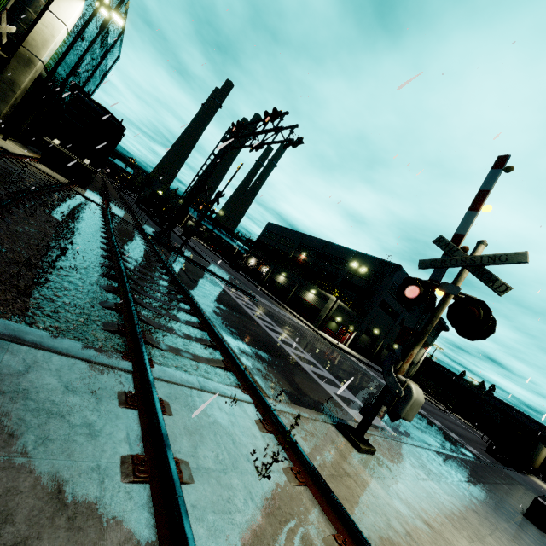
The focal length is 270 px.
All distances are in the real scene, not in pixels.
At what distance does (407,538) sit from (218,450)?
3018 millimetres

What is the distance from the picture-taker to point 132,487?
2.05 metres

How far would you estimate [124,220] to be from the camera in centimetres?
1623

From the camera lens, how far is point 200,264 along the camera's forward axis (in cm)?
1978

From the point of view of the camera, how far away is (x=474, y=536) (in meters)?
5.23

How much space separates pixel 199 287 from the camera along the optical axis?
41.7 feet

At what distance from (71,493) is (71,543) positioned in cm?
30

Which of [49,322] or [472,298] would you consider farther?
[472,298]

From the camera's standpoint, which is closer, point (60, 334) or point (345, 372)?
point (60, 334)

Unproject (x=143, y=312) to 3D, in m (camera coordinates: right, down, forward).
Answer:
(-2.59, 0.79, 5.47)

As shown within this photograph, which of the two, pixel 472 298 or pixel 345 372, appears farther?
pixel 345 372

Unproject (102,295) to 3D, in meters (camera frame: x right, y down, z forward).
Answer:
(-3.07, 0.41, 4.93)

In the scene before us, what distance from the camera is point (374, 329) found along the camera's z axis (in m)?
43.8

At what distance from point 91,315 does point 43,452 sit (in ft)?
8.31

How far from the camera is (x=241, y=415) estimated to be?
400 centimetres

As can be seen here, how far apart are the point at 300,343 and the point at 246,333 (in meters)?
7.28

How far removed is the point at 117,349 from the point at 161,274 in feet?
20.8

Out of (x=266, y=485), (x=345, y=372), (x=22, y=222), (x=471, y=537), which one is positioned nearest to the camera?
(x=266, y=485)

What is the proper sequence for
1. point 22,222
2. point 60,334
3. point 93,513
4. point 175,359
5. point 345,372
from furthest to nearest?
point 345,372, point 22,222, point 175,359, point 60,334, point 93,513

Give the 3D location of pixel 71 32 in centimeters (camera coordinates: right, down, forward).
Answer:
(-1296, -1542, 1753)

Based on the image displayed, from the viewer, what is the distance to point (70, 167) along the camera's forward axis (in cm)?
1748

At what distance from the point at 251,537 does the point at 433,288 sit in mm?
5863

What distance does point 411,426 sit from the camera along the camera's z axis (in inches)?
542
